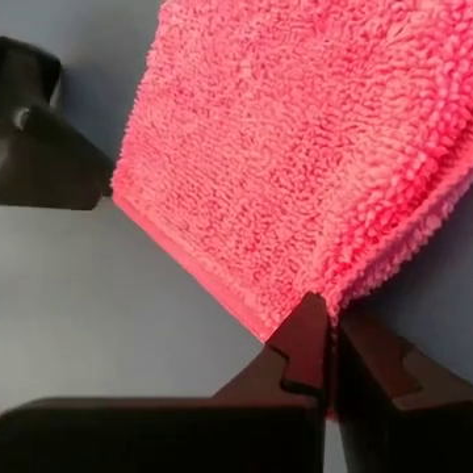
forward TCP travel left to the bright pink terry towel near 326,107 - 2.4 cm
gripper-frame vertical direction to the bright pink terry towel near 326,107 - up
